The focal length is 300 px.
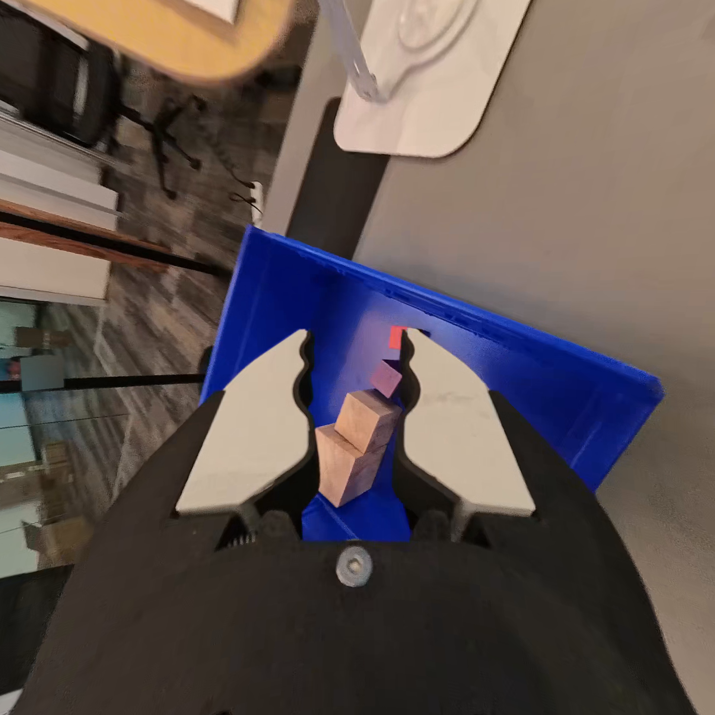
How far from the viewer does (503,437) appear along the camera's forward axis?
0.08 metres

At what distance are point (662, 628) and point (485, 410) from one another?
22.5 cm

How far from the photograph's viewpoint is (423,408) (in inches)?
3.36

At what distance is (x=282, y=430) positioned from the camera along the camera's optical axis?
0.08 metres

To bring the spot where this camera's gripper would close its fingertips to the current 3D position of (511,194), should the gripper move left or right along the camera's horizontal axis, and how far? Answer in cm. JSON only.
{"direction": "right", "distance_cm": 11.7}

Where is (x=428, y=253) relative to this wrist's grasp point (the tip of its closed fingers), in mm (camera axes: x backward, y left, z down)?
(-126, -64, -83)

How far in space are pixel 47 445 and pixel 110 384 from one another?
4.38 meters

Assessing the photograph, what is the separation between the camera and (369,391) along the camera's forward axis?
0.931ft

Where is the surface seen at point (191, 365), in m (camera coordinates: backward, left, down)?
(-2.048, 1.132, 0.055)

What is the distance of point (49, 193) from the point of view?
8.566ft

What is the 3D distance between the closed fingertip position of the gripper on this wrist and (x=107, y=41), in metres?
0.19

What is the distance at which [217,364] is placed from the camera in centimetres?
29.5

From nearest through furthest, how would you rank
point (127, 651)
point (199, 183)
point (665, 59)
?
point (127, 651) → point (665, 59) → point (199, 183)

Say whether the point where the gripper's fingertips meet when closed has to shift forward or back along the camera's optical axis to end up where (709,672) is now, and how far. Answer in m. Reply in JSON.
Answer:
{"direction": "forward", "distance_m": 0.023}

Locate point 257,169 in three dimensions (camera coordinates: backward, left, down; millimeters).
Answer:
(-1644, 546, -1032)

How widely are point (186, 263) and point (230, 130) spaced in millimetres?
883

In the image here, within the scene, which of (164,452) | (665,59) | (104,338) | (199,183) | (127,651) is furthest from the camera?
(104,338)

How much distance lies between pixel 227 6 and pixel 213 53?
2.0cm

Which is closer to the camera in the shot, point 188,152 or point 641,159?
point 641,159

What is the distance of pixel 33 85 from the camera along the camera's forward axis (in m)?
1.69

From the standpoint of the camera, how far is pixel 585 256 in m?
0.20

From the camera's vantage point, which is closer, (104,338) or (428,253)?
(428,253)

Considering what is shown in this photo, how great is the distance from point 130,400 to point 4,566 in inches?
106.43

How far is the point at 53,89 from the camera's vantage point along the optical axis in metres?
1.75

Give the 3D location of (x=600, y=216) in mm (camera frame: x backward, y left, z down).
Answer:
(-197, -160, -92)

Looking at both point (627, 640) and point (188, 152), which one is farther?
point (188, 152)

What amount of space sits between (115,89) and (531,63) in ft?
8.10
